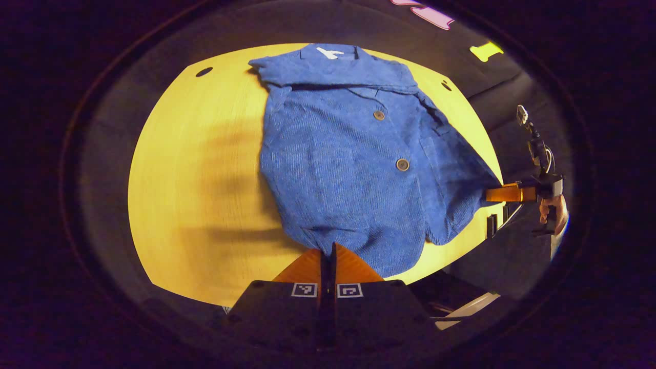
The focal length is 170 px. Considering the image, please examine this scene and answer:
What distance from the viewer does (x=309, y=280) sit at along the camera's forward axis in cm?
8.9

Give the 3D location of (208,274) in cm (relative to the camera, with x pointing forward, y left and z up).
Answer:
(18.7, 20.2, -16.5)

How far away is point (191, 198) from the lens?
0.203 metres

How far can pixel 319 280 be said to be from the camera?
8.8cm

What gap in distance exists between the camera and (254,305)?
5.4cm

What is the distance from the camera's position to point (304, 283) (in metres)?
0.085

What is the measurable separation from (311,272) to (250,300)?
0.049m

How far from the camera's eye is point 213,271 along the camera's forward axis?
0.623 ft

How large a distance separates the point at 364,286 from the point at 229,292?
262 mm

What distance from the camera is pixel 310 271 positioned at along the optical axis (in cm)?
10.0

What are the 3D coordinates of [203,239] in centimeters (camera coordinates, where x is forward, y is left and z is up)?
(19.7, 20.0, -9.1)

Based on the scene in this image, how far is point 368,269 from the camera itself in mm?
100

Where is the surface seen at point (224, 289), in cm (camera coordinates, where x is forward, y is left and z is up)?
(18.8, 17.8, -19.5)

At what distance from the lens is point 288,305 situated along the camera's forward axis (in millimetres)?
58
